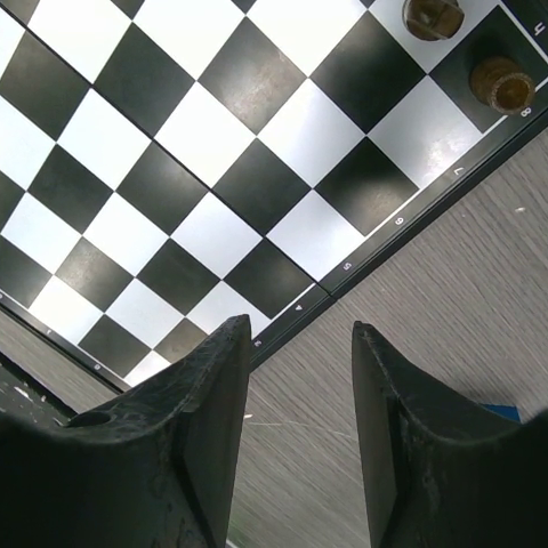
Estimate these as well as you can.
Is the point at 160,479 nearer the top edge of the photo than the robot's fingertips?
No.

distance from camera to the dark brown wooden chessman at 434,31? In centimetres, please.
The dark brown wooden chessman at 434,31 sits 14.5 cm from the camera.

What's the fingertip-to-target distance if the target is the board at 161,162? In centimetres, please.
The gap between the jaw tips and the board at 161,162 is about 11.0 cm.

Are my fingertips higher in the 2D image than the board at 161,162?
No.

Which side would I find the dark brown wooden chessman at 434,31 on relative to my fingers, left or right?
In the photo, the dark brown wooden chessman at 434,31 is found to the right of the gripper.

